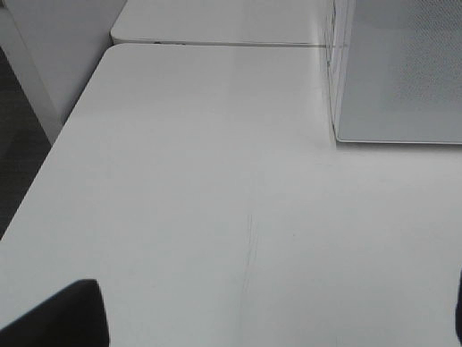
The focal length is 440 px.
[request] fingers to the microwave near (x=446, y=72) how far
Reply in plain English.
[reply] The microwave near (x=446, y=72) lies roughly 410 millimetres from the fingertips.
